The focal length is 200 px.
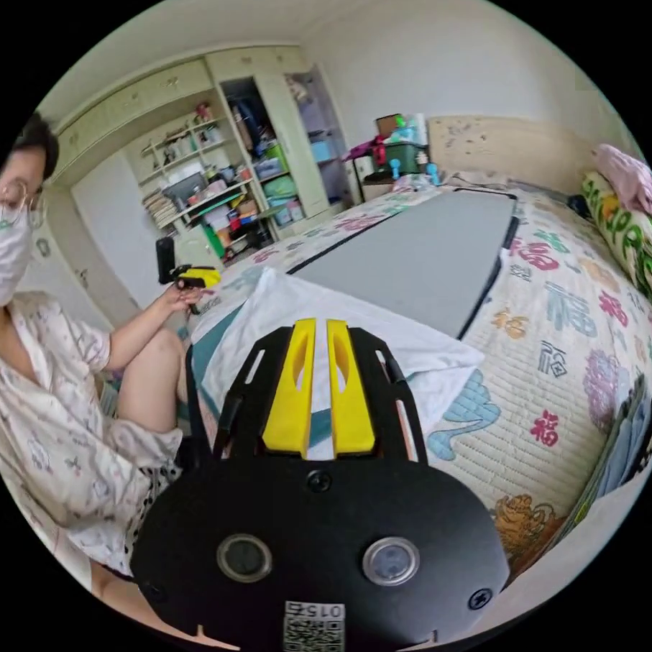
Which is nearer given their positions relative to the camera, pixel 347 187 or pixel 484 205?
pixel 484 205

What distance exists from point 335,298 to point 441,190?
2.31m

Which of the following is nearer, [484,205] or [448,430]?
[448,430]

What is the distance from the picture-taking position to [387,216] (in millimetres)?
1429

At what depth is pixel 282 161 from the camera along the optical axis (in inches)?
135.10

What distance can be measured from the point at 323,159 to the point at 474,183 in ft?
11.71

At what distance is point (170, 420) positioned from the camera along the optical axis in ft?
2.51

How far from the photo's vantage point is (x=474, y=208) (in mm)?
1174

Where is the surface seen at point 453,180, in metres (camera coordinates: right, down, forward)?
(1.734, -1.929, 1.996)

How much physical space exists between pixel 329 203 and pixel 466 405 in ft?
17.43

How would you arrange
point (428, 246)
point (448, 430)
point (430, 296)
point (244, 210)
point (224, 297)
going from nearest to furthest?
point (448, 430) → point (430, 296) → point (428, 246) → point (224, 297) → point (244, 210)

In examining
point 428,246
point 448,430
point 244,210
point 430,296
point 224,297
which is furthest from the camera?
point 244,210

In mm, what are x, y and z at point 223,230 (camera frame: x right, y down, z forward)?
(-2225, -2088, 3800)

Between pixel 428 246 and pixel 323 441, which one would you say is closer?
pixel 323 441

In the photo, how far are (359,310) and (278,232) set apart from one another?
4159 mm

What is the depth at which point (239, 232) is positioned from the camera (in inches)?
163.06

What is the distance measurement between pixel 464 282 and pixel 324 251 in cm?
78.0

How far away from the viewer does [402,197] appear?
6.127 feet

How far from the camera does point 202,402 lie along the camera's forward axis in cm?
58.0

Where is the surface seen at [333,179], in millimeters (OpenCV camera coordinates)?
(211, -3661, 4326)

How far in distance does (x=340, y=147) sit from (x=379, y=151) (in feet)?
5.09

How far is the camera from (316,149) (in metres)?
3.68

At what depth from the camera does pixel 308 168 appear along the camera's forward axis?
146.58 inches
